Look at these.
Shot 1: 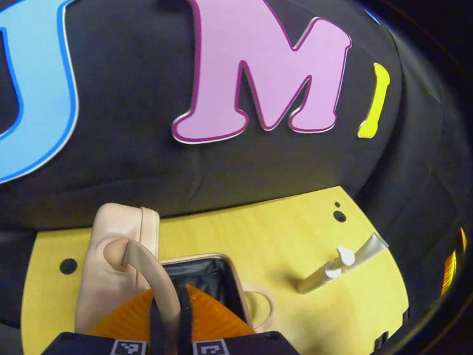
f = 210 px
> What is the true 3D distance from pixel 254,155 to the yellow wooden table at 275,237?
I get 26.2 centimeters.
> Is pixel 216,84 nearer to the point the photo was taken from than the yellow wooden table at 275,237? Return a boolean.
True
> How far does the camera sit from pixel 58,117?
About 17.2 centimeters.
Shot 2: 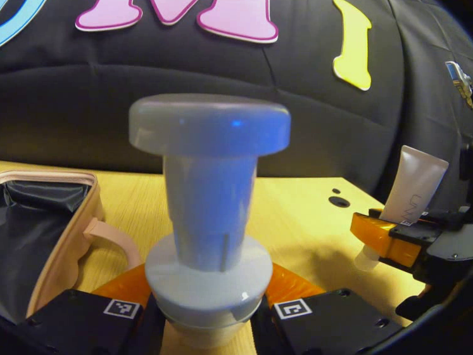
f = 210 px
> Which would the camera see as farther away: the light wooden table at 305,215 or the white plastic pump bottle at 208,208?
It's the light wooden table.
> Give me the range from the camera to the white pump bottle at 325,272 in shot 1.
About 33.8 centimeters from the camera.
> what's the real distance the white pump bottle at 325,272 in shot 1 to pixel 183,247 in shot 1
About 32.8 centimeters, straight-line.
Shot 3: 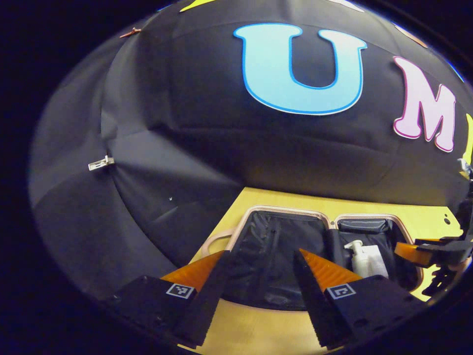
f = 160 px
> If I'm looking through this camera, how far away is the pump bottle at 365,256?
23.7 centimeters or so.
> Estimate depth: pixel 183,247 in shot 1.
Close to 44.4 centimeters.
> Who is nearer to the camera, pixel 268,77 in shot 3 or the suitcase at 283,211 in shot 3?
Pixel 268,77 in shot 3 is nearer.
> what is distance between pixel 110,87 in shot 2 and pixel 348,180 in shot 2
Straight line: 69.2 centimeters.
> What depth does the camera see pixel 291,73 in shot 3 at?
26.3 centimeters.
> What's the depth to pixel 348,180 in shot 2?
It's 59.8 centimeters away.
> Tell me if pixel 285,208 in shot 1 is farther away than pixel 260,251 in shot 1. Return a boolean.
True
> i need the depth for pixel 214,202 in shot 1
It's roughly 50.1 centimeters from the lens.
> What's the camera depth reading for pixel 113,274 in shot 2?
It's about 17.0 centimeters away.
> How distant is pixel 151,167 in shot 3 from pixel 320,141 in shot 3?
Close to 56.8 centimeters.
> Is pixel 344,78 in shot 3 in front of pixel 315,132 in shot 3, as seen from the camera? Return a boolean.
True
